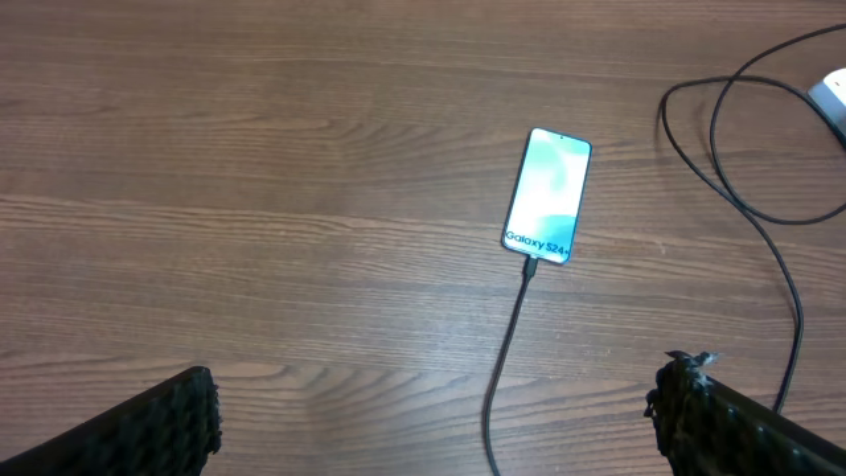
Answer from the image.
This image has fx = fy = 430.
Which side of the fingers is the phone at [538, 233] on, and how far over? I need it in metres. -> 0.126 m right
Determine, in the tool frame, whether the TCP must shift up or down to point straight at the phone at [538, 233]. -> down
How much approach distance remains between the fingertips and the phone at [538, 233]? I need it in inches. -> around 14.1 in
